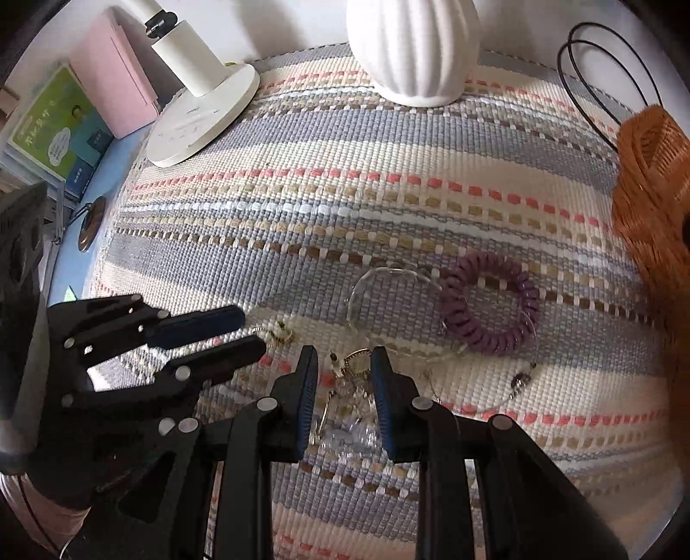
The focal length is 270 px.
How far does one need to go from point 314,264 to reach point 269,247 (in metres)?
0.033

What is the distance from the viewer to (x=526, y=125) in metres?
0.140

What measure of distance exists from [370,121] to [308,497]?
25.5cm

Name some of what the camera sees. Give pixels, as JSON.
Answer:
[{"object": "purple coil bracelet", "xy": [489, 302]}, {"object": "clear bangle", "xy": [380, 284]}, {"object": "pink box", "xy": [116, 82]}]

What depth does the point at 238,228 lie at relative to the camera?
17.2cm

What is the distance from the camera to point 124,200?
0.237 meters

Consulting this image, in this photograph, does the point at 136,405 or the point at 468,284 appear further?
the point at 468,284

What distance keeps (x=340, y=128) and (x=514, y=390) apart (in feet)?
0.670

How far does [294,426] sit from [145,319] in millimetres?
101

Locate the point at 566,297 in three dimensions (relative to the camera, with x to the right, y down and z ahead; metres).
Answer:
(0.127, 0.007, 0.112)

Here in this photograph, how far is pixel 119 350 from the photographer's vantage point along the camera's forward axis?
0.102 metres

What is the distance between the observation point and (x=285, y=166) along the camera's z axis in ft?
0.577

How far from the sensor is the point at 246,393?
0.469 feet

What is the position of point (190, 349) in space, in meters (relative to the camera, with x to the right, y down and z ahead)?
(-0.107, 0.044, 0.160)

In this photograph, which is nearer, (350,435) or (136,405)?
(136,405)

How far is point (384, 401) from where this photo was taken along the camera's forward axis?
0.083m

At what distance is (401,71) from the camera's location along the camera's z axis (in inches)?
5.02
